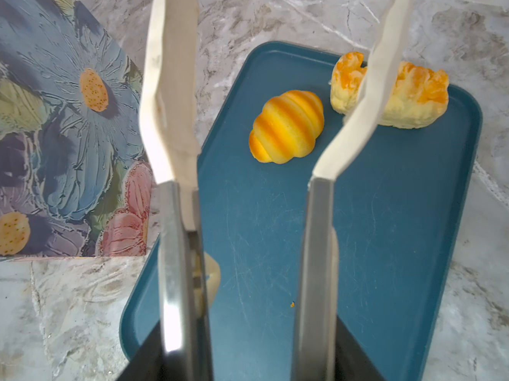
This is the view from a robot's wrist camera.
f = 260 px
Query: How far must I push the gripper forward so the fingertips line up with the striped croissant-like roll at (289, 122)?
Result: Approximately 18.8 centimeters.
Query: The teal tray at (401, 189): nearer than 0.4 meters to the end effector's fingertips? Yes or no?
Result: Yes.
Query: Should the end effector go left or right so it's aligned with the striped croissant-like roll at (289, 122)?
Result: Right.
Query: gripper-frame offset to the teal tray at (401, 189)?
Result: 15.4 centimeters right; 5.2 centimeters down; 16.4 centimeters forward.
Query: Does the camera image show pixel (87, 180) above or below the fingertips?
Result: Above.
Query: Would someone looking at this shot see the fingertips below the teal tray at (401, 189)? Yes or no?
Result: Yes.
